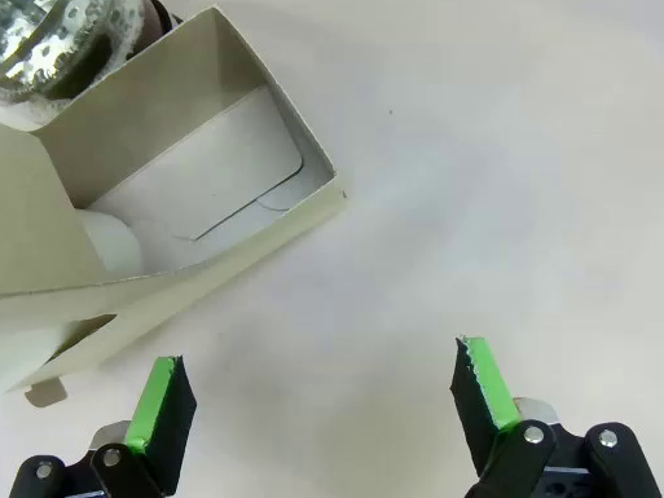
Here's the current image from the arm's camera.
Query: Between the spot at pixel (x=75, y=380) and the spot at pixel (x=196, y=391), what's the distance?
A. 14.9 centimeters B. 8.2 centimeters C. 27.3 centimeters
Result: B. 8.2 centimeters
Query: camera to the spot at pixel (x=197, y=242) distance pls
A. 44.0 centimeters B. 77.6 centimeters C. 14.1 centimeters D. 24.9 centimeters
Result: D. 24.9 centimeters
Query: Depth reading at the spot at pixel (x=75, y=380)?
A. 52.9 centimeters B. 25.0 centimeters C. 111.8 centimeters
Result: B. 25.0 centimeters
Query: Need depth of the spot at pixel (x=27, y=436) from the camera.
A. 41.4 centimeters B. 25.2 centimeters
Result: B. 25.2 centimeters
Query: So how far away from us is the spot at pixel (x=558, y=413) in this picture?
A. 22.9 centimeters B. 34.1 centimeters
Result: A. 22.9 centimeters
